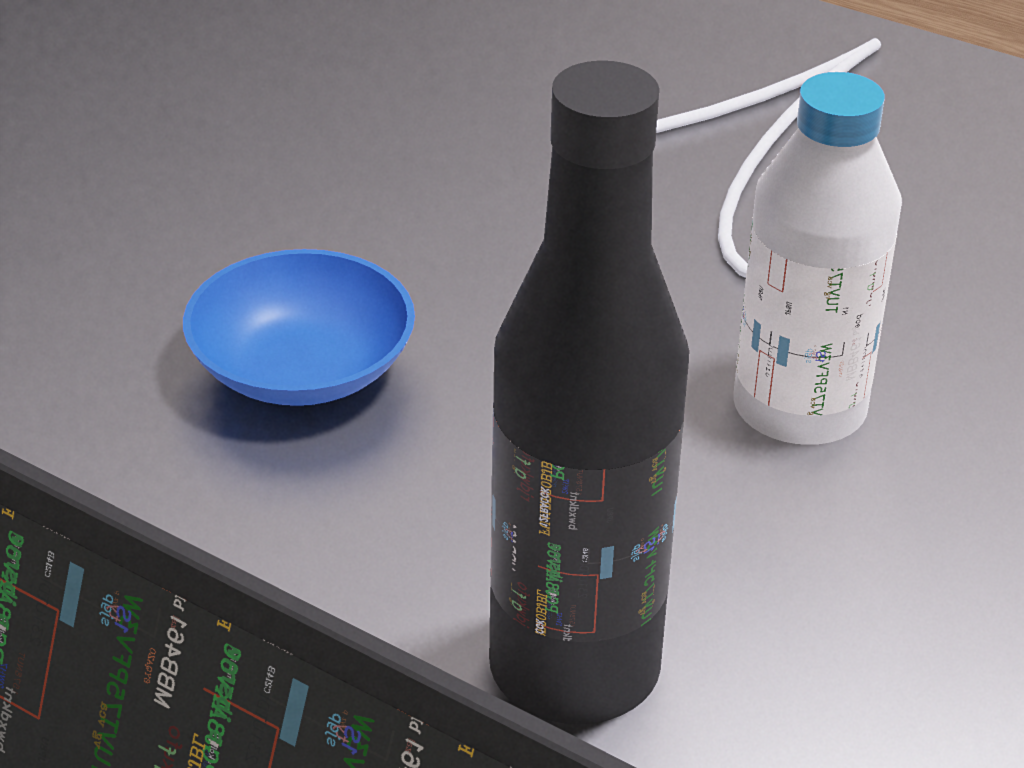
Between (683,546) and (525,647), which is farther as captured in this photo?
(683,546)

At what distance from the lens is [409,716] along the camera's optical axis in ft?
1.454

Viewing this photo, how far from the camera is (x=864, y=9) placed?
239.8cm

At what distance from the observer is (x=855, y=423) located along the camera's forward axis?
2.728 feet

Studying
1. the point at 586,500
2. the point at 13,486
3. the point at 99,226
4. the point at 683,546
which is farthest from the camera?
the point at 99,226

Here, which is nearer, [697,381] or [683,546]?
[683,546]

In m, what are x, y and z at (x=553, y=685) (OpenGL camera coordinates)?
(0.014, -0.100, -0.704)

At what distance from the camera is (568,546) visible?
66.2 centimetres

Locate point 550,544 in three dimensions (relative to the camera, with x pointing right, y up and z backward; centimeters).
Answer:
(1.2, -5.0, -66.4)

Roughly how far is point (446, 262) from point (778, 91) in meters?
0.210

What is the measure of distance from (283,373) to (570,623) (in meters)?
0.215

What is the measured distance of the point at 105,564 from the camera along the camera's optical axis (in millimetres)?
478

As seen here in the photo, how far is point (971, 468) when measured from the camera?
2.686ft

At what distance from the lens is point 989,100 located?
1027mm

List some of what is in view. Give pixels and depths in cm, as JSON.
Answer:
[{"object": "bottle", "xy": [818, 268], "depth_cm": 77.4}]

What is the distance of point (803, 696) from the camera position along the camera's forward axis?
72.6cm

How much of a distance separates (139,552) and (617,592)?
0.237m

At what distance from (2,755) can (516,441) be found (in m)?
0.201
